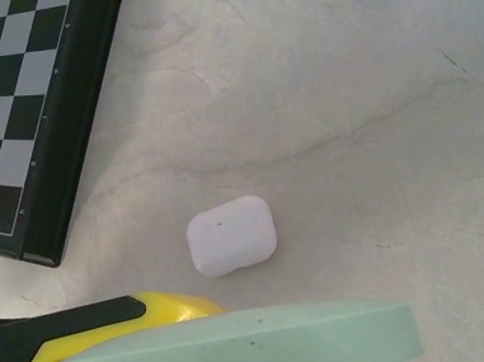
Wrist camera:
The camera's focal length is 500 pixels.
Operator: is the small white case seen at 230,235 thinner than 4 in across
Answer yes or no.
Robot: Yes
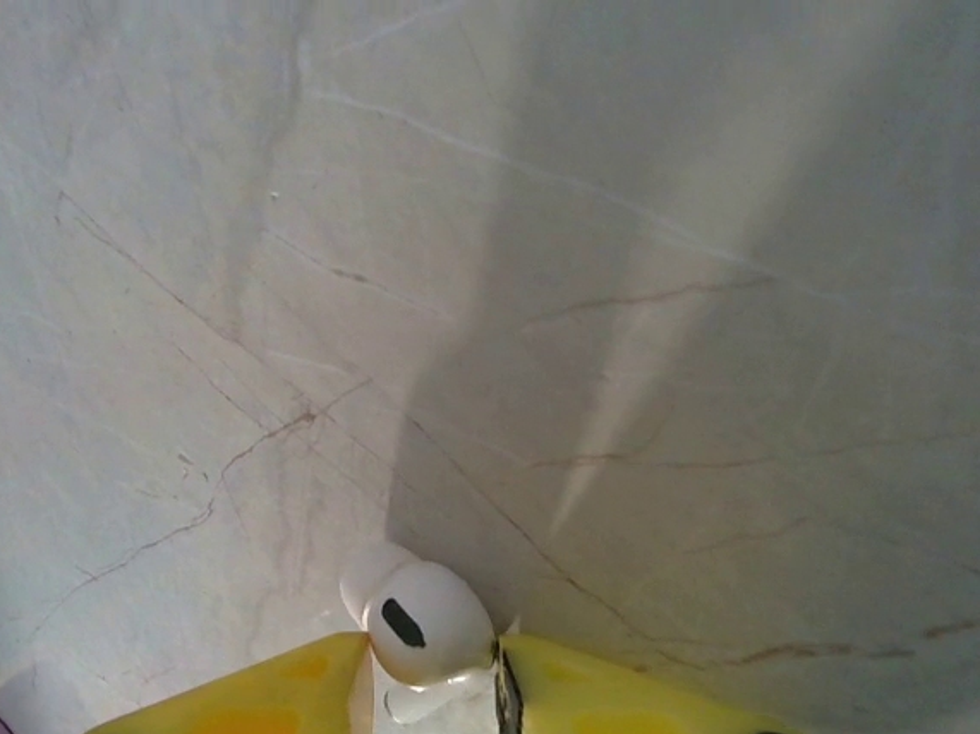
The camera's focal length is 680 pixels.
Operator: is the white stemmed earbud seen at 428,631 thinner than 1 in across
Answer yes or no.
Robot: Yes
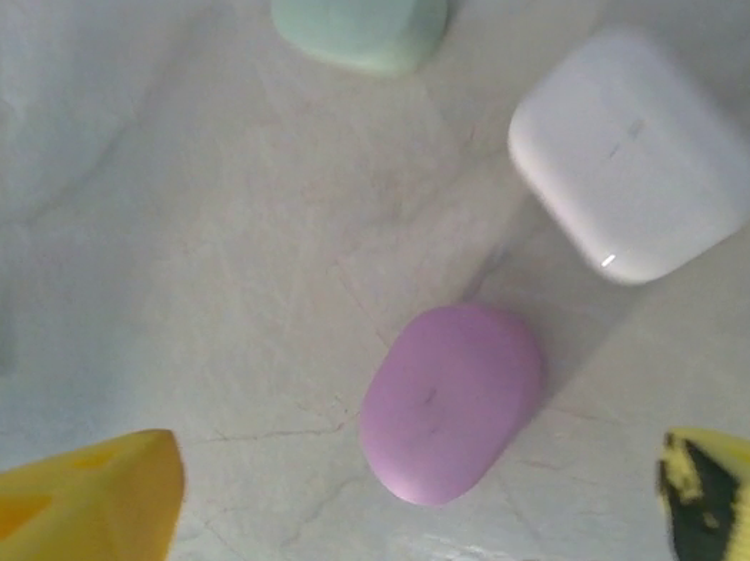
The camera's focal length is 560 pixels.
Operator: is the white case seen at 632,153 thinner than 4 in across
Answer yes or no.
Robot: Yes
